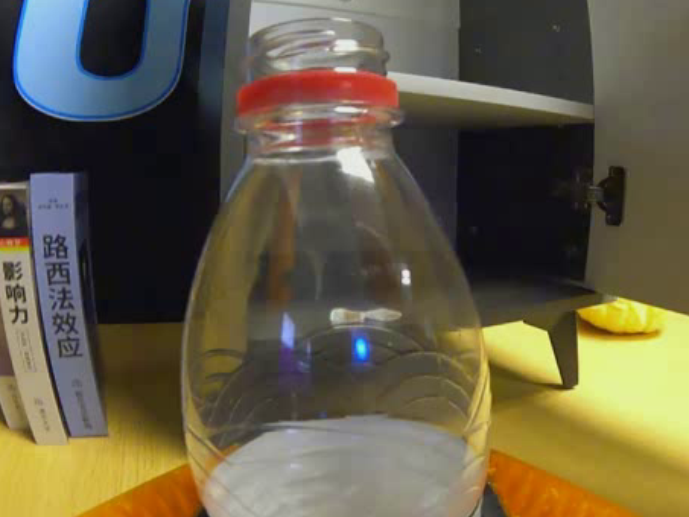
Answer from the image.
<question>how far apart the point at (72,370) and the bottle at (338,382)</question>
<answer>Approx. 369 millimetres.</answer>
<question>Is the point at (133,423) more than 700 millimetres from where the picture was taken?</question>
<answer>No.</answer>
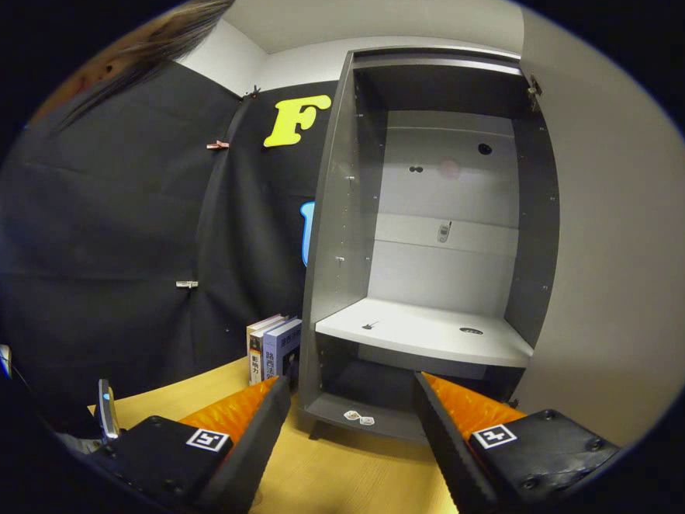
<question>how far apart the books at (274,347) and the cabinet at (441,215)</question>
<answer>Approx. 520 millimetres.</answer>
<question>Is the books at (274,347) more than 300 millimetres from where the picture was taken?</question>
<answer>Yes.</answer>
